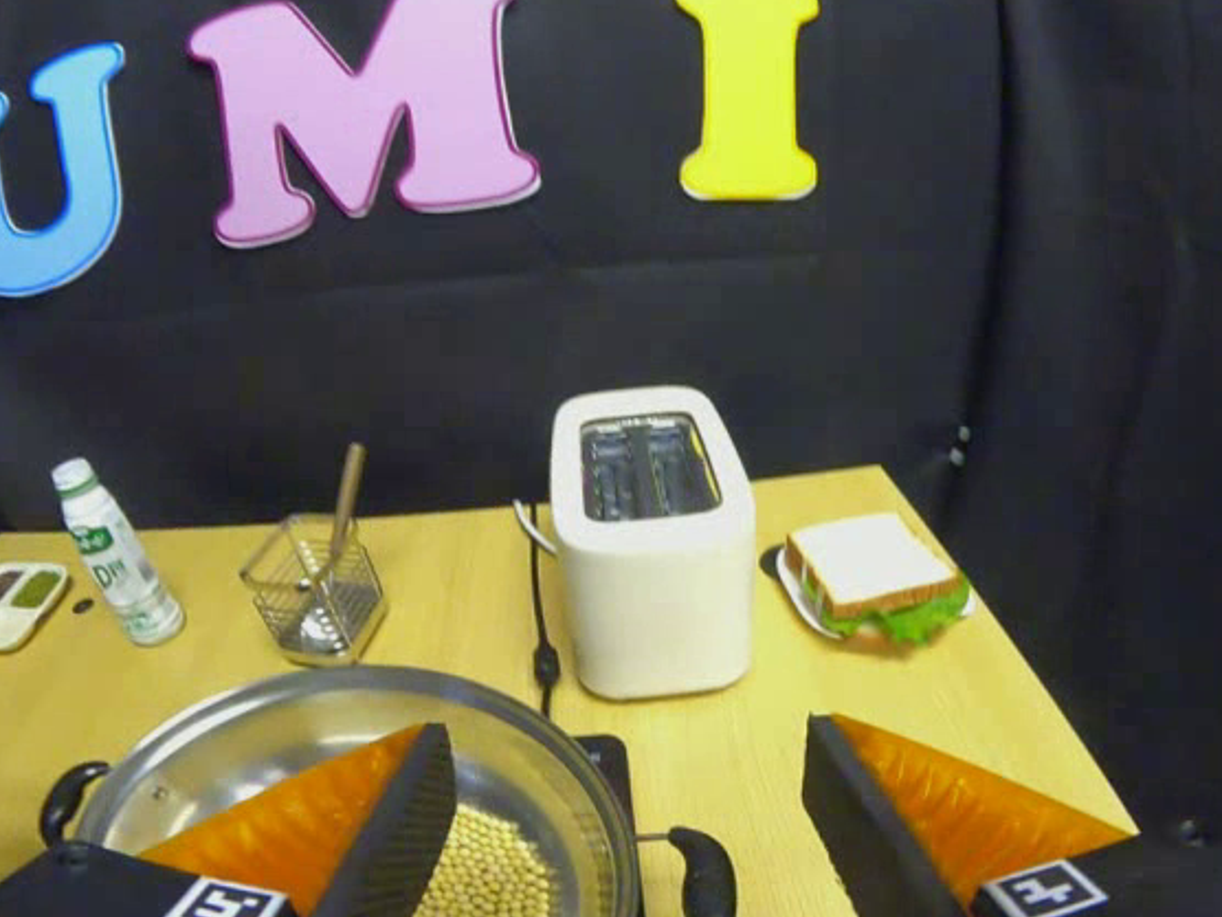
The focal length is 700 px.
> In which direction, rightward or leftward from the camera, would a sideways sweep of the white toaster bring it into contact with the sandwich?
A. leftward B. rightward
B. rightward
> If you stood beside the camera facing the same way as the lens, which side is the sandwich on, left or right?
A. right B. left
A. right
